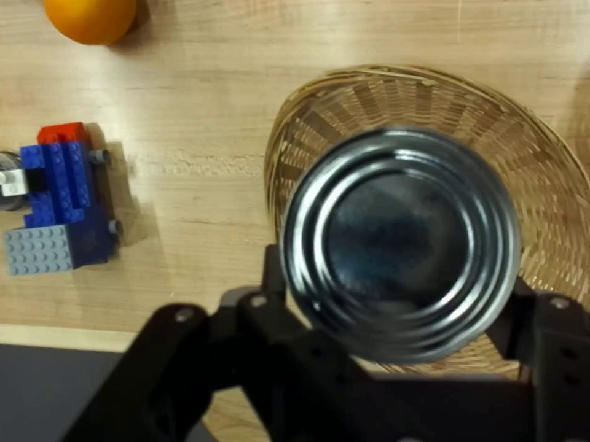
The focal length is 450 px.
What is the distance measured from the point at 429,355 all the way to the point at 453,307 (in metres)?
0.015

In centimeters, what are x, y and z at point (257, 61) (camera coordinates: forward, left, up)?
(33.0, 2.8, 11.7)

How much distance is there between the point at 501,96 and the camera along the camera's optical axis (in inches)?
9.60

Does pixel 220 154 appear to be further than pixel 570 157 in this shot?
Yes

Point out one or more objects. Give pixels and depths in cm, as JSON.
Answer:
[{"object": "blue-and-red toy", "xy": [60, 193], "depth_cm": 33.2}]

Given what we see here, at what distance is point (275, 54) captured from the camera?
0.327 m

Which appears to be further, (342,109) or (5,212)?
(5,212)

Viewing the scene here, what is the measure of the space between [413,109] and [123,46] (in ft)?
0.733

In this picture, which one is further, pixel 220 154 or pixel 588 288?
pixel 220 154

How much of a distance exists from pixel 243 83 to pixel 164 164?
0.090 metres

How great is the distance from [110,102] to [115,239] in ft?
0.361

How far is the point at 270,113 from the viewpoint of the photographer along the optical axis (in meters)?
0.336

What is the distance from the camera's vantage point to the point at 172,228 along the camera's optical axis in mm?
365

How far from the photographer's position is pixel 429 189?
12.2cm

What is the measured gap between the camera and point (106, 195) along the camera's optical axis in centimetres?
37.0

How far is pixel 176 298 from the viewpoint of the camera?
37.6cm

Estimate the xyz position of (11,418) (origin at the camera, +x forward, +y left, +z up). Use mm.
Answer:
(391, 245, -171)

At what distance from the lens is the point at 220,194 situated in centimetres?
35.3
